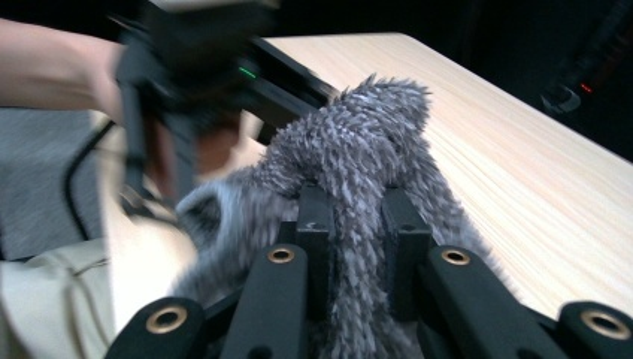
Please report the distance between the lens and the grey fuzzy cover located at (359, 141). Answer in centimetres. Estimated at 9.0 cm.
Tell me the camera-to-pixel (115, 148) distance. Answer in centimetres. Its depth is about 30.9 cm.
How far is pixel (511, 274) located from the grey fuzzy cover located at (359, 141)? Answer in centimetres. approx 24.6 cm
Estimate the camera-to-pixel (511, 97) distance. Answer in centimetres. About 53.4 cm from the camera.
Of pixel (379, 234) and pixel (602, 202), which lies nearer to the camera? That's pixel (379, 234).
